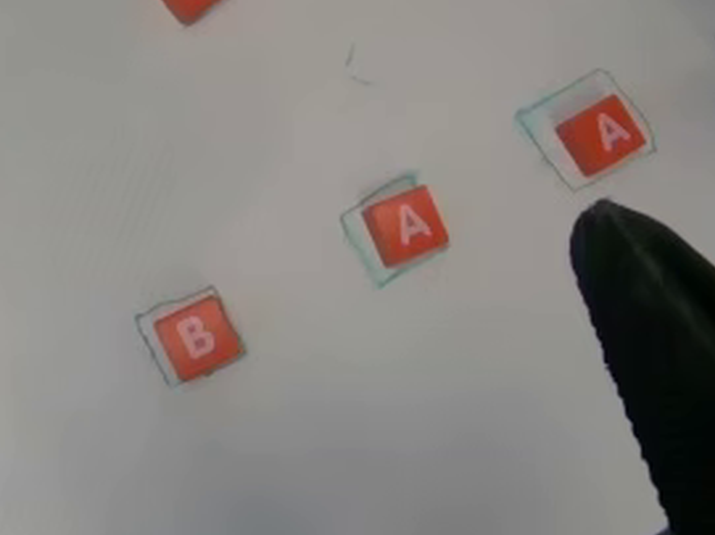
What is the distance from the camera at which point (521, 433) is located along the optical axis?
42.9 centimetres

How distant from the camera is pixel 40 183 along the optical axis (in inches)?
14.96

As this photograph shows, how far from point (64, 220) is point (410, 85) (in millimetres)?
185

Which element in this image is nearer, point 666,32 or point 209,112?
point 209,112

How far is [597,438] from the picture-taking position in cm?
44.0

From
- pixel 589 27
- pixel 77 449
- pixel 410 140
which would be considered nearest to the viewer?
pixel 77 449

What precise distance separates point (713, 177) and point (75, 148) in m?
0.325

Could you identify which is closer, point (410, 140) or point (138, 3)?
point (138, 3)

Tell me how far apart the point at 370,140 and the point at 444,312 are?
0.091m

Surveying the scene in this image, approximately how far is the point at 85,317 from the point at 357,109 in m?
0.168

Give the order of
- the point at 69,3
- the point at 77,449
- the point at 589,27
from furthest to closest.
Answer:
the point at 589,27, the point at 69,3, the point at 77,449

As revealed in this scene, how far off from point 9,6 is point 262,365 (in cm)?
21.2

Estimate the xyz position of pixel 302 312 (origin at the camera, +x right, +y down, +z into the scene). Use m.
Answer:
(-0.027, 0.021, 0.407)

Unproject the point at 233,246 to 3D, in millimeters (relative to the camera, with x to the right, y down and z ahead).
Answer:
(-59, -10, 402)

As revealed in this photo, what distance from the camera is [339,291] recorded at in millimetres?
414

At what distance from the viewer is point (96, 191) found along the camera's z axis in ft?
1.269

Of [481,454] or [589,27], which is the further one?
[589,27]

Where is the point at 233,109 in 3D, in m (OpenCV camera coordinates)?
(-0.061, -0.077, 0.412)

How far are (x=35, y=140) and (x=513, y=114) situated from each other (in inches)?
9.39

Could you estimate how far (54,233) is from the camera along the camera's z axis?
37.8cm

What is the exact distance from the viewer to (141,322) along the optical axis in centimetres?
38.4

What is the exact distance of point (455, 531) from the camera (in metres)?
0.412

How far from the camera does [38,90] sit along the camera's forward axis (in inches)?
15.19
